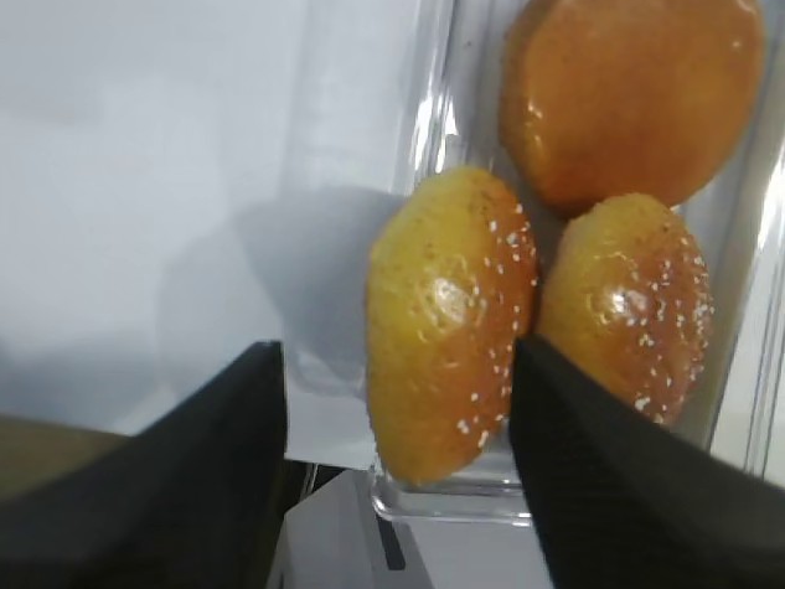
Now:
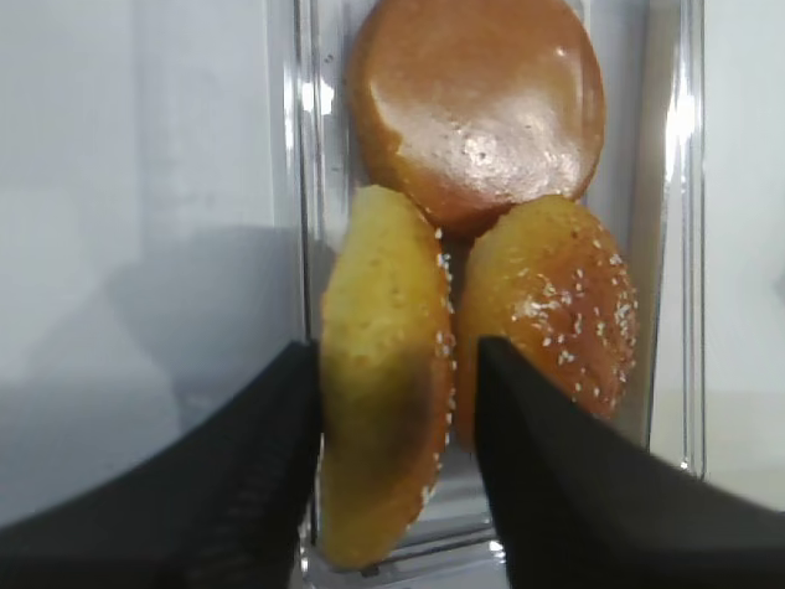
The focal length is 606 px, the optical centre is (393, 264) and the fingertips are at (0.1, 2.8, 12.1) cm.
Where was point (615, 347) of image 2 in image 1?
[690, 344]
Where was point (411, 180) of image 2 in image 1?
[536, 155]
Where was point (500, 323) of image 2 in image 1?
[587, 298]
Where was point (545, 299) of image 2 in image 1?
[632, 282]
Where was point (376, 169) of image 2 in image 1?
[509, 136]
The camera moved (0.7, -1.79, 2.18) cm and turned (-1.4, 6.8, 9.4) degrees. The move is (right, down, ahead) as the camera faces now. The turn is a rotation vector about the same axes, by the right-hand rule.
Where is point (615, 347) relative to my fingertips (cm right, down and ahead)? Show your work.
In image 1: (690, 344)
Lens distortion: small
With the camera's turn undone = (690, 344) rotated by (1.4, -6.8, -9.4) degrees = (612, 284)
Parallax in y = 284 - 347 = -63 px
Pixels from centre = 284 - 264 = 20 px
Depth = (focal length × move down - pixels from centre × move ahead) / parallax = (606 × (-1.79) - 20 × 2.18) / (-63) = (-1084.74 - 43.6) / (-63) = -1128.34 / (-63) = 17.9 cm
Right of the camera = (x - centre x) × depth / focal length = (615 - 393) × 17.9 / 606 = 6.6 cm
Down from the camera = (y - centre y) × depth / focal length = (347 - 264) × 17.9 / 606 = 2.5 cm
Offset = (right, down, depth) - fingertips = (6.6, 2.5, 17.9) - (0.1, 2.8, 12.1) = (6.5, -0.3, 5.8) cm
Would the fingertips close on that exact spot? no
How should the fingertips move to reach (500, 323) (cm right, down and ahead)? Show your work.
In image 1: (587, 298)
Lens distortion: small
With the camera's turn undone = (587, 298) rotated by (1.4, -6.8, -9.4) degrees = (512, 257)
Parallax in y = 257 - 323 = -66 px
Pixels from centre = 257 - 264 = -7 px
Depth = (focal length × move down - pixels from centre × move ahead) / parallax = (606 × (-1.79) - (-7) × 2.18) / (-66) = (-1084.74 - (-15.26)) / (-66) = -1069.48 / (-66) = 16.2 cm
Right of the camera = (x - centre x) × depth / focal length = (500 - 393) × 16.2 / 606 = 2.9 cm
Down from the camera = (y - centre y) × depth / focal length = (323 - 264) × 16.2 / 606 = 1.6 cm
Offset = (right, down, depth) - fingertips = (2.9, 1.6, 16.2) - (0.1, 2.8, 12.1) = (2.8, -1.2, 4.1) cm
Would the fingertips close on that exact spot? no
